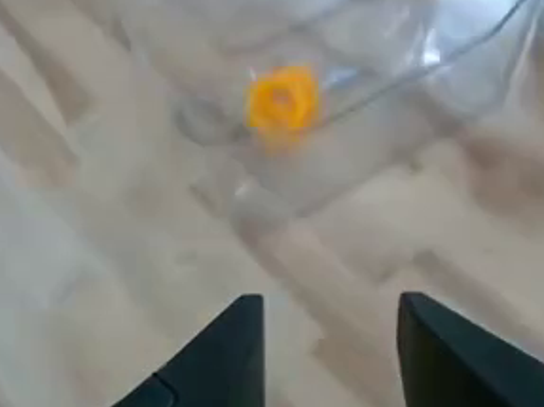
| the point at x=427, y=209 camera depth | 16 inches |
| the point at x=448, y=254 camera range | 15 inches |
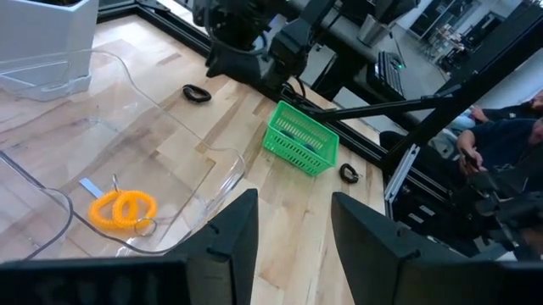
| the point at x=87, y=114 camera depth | 16 inches |
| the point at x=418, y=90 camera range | 42 inches |
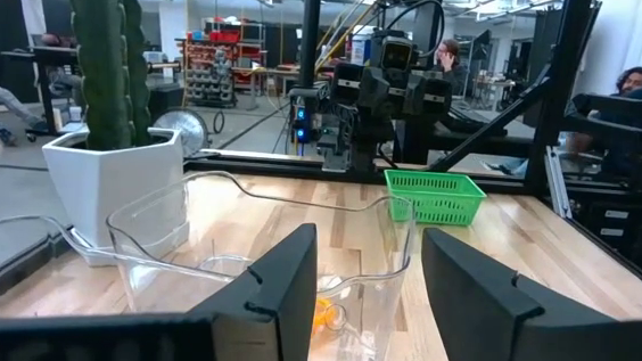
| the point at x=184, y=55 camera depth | 151 inches |
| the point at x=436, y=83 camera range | 23 inches |
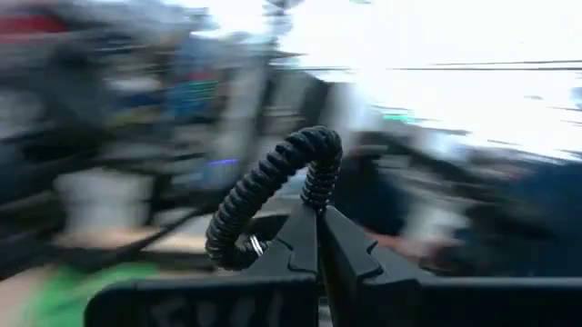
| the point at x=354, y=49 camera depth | 87 inches |
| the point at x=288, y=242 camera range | 3 inches |
